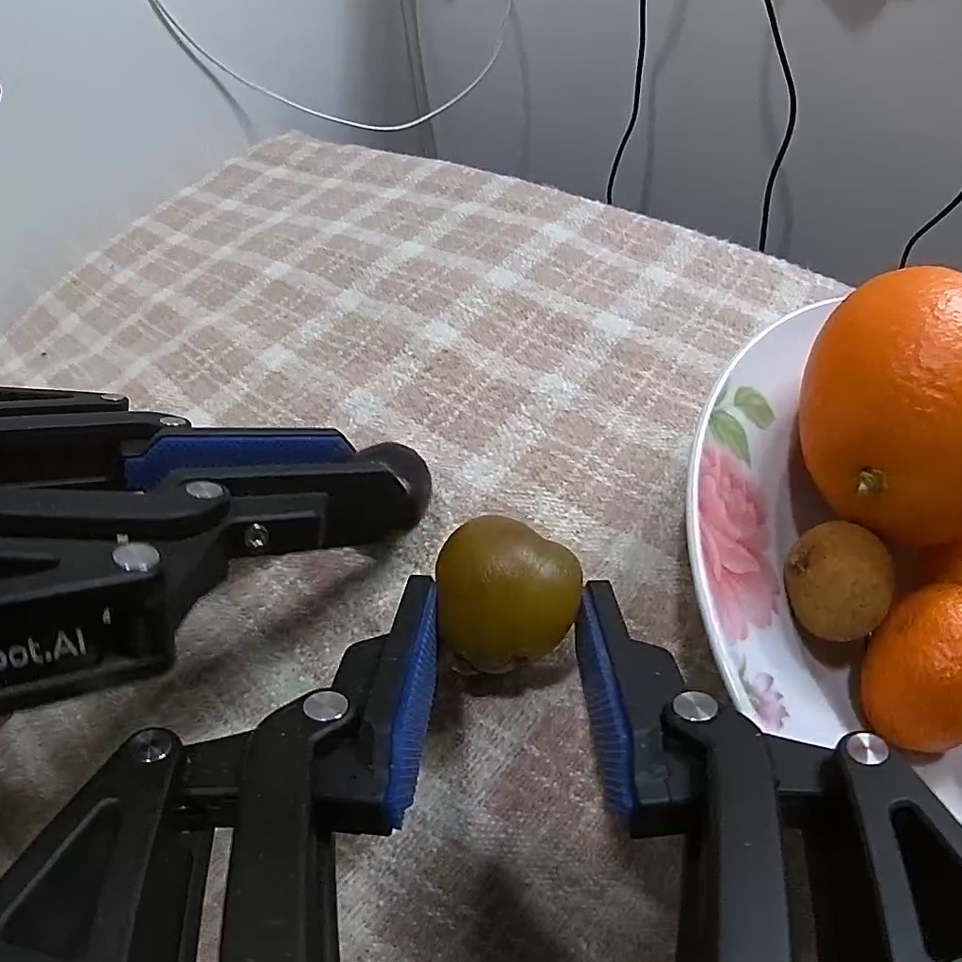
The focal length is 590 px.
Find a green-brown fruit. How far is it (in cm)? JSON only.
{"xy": [506, 587], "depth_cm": 10.9}
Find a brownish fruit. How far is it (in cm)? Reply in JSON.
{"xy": [837, 575], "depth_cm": 10.2}
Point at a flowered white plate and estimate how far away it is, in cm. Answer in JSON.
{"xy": [753, 497], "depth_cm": 12.6}
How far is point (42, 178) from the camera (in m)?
0.235
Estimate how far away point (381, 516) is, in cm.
13.0
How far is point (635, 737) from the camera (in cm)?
7.4
